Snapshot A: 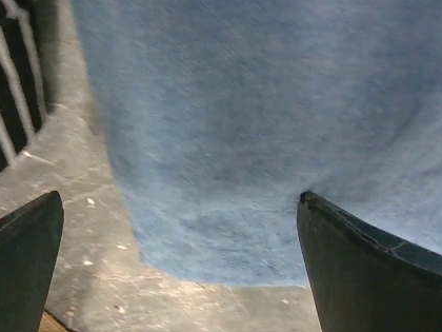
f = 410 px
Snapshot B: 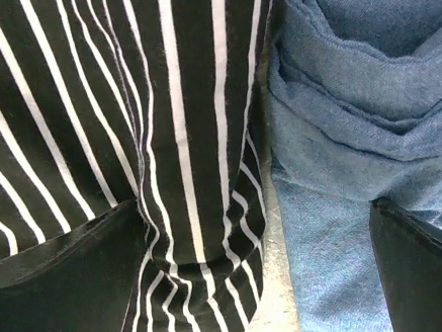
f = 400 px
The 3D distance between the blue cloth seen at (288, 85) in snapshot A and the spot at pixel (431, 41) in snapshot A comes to 4.3 centimeters.
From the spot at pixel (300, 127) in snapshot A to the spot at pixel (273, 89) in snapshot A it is 1.8 centimeters.
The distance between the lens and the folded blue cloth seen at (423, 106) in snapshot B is 11.3 centimeters.
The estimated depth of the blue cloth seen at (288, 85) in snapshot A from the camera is 13.8 centimeters.
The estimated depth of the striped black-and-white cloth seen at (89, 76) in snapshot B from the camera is 12.9 centimeters.
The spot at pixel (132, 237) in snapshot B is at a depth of 13.8 centimeters.
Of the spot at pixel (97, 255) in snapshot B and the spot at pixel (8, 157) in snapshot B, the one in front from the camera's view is the spot at pixel (97, 255) in snapshot B.
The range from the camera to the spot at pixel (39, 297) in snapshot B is 8.2 centimeters.
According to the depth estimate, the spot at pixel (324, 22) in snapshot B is 10.9 centimeters from the camera.
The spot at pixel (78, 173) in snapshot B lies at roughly 14.9 centimeters from the camera.
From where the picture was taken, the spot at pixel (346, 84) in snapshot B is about 11.4 centimeters away.
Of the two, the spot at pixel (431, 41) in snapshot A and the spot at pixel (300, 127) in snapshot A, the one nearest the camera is the spot at pixel (431, 41) in snapshot A.
